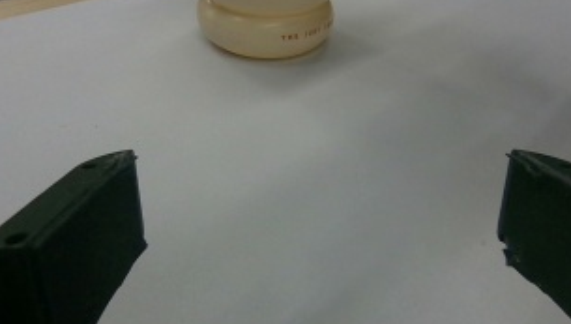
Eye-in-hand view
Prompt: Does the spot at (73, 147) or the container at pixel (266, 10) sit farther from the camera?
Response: the container at pixel (266, 10)

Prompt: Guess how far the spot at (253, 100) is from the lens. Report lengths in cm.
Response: 26.0 cm

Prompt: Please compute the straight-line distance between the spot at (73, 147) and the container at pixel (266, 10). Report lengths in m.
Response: 0.142 m

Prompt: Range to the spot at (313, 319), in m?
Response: 0.158 m

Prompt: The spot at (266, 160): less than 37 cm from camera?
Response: yes

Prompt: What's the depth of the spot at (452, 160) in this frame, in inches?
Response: 9.1 in

